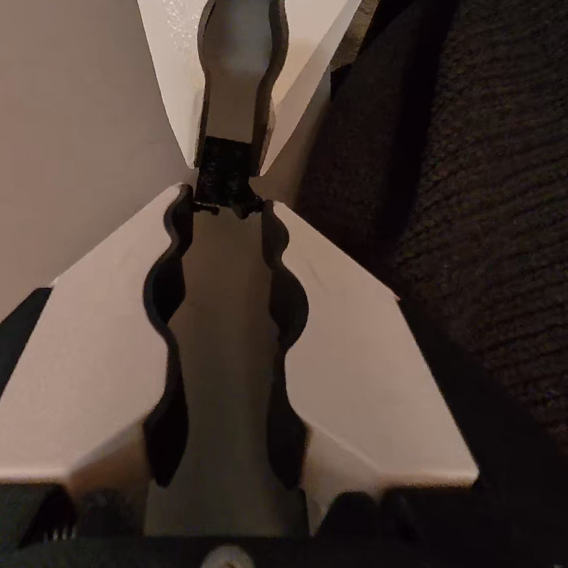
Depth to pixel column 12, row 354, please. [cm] About 7.8 cm.
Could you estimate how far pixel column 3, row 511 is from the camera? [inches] It's roughly 2.3 in from the lens.
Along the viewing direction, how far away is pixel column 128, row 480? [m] The depth is 0.069 m.
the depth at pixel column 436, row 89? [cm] I'd say 18.1 cm.
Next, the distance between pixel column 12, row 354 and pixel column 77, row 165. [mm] roughly 109 mm
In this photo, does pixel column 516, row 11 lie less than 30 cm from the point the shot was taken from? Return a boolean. true
